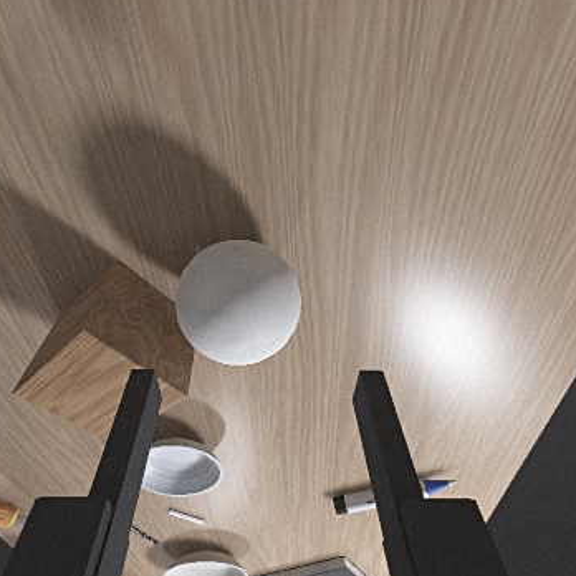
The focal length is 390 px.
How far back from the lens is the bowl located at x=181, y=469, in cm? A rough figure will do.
34 centimeters
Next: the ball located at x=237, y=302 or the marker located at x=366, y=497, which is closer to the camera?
the ball
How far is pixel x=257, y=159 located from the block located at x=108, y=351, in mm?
120 millimeters
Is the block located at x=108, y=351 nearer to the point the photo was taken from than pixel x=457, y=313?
yes
